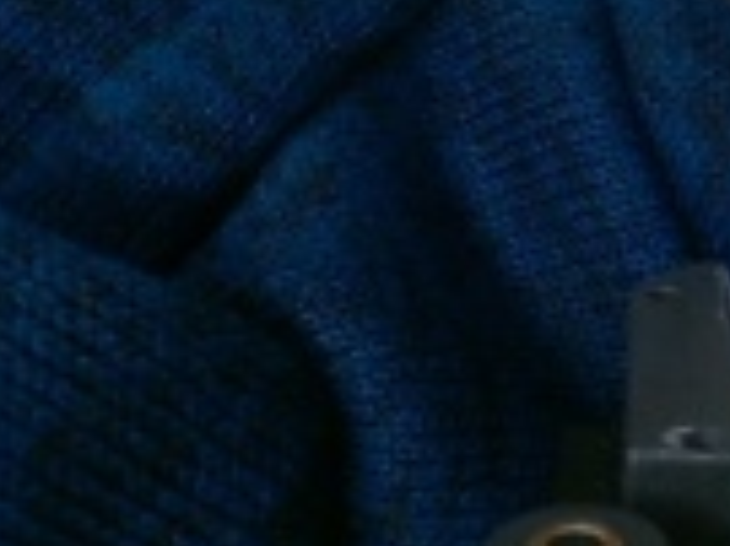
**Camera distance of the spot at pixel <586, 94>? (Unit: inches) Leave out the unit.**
3.9

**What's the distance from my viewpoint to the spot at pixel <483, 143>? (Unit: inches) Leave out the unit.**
4.1

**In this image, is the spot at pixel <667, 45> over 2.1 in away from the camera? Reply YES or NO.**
YES

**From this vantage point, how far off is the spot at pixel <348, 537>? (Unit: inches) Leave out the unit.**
3.6

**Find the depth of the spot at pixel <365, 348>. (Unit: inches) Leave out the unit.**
3.6

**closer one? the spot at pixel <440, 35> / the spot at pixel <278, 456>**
spot at pixel <278, 456>

